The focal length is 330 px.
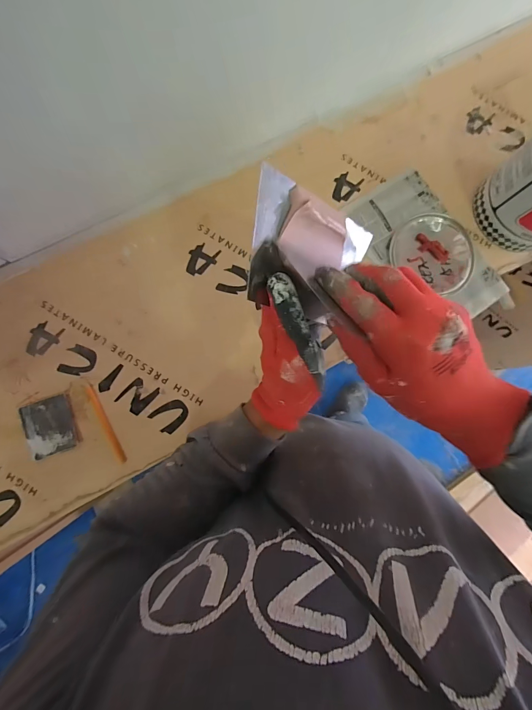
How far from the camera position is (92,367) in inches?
22.01

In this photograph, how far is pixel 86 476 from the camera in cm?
53.2

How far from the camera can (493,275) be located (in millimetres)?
592

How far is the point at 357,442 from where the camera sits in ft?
1.193

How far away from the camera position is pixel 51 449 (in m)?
0.531

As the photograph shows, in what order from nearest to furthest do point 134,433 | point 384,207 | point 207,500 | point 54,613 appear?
point 54,613, point 207,500, point 134,433, point 384,207

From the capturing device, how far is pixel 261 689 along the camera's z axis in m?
0.153

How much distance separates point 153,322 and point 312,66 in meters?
0.550

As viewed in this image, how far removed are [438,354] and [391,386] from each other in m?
0.040

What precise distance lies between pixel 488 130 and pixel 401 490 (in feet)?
2.374

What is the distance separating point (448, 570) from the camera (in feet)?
0.692

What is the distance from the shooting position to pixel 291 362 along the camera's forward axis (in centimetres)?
27.1

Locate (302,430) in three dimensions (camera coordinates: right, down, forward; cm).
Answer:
(4.6, 9.3, 40.3)

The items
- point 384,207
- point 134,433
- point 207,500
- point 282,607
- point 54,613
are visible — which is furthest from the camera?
point 384,207

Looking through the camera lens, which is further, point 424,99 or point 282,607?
point 424,99

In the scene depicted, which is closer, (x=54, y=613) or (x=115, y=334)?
(x=54, y=613)

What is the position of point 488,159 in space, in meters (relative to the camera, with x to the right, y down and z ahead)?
(0.426, -0.373, 0.625)

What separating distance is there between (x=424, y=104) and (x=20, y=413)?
0.922 metres

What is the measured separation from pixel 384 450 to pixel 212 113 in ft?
2.080

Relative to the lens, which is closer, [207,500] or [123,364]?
[207,500]

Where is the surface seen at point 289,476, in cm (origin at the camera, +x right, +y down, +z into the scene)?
(2.3, 11.9, 32.0)

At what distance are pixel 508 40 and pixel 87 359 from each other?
3.399 feet

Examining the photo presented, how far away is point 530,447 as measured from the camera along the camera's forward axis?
23.0cm
